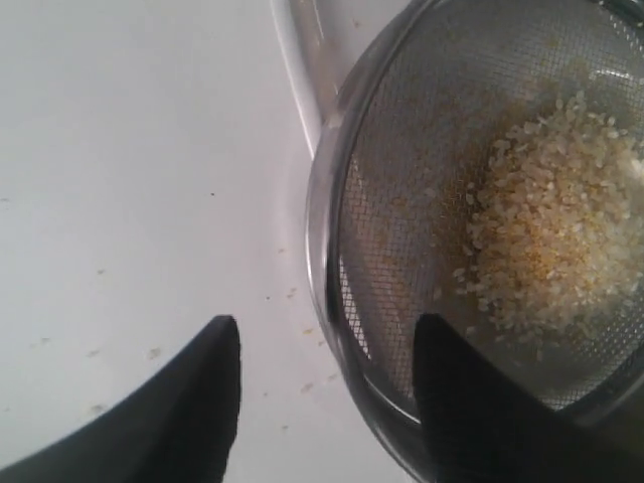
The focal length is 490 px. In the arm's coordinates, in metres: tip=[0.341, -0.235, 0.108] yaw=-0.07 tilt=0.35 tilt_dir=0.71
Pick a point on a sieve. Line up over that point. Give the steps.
Sieve: at (321, 201)
Where the gripper would land: (270, 273)
Error right in the image ~ 0.019 m
Error up in the image ~ 0.029 m
Image right, in the arm's axes = (cos(yaw), sin(yaw)) = (cos(-0.07), sin(-0.07)) = (0.998, -0.070)
Image up, in the arm's axes = (-sin(yaw), cos(yaw)) = (0.070, 0.998)
Move = error right * image right + error up * image up = 0.019 * (0.998, -0.070) + 0.029 * (0.070, 0.998) = (0.021, 0.028) m
New position = tip + move = (0.341, -0.235) + (0.021, 0.028) = (0.362, -0.207) m
Length of the move = sqrt(0.021**2 + 0.028**2) = 0.035 m
Lined up before moving (within 0.02 m)? 0.035 >= 0.02, so no
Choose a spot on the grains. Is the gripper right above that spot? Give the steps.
Grains: at (553, 242)
Where the gripper would land: (270, 273)
Error right in the image ~ 0.110 m
Error up in the image ~ 0.013 m
Image right, in the arm's axes = (cos(yaw), sin(yaw)) = (cos(-0.07), sin(-0.07)) = (0.998, -0.070)
Image up, in the arm's axes = (-sin(yaw), cos(yaw)) = (0.070, 0.998)
Move = error right * image right + error up * image up = 0.110 * (0.998, -0.070) + 0.013 * (0.070, 0.998) = (0.111, 0.005) m
New position = tip + move = (0.341, -0.235) + (0.111, 0.005) = (0.452, -0.230) m
Length of the move = sqrt(0.111**2 + 0.005**2) = 0.111 m
Lined up (within 0.02 m)? 0.111 >= 0.02, so no
